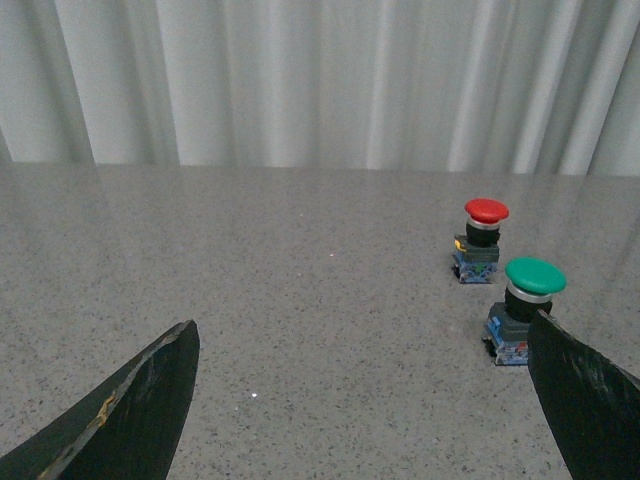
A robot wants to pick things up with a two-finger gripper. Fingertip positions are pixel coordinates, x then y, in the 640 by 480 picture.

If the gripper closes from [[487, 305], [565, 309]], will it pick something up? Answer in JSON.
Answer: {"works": true}

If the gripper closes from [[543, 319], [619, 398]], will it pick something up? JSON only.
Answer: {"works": false, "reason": "finger_hits_object"}

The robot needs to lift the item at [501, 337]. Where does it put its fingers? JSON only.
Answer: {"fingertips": [[482, 293], [572, 322]]}

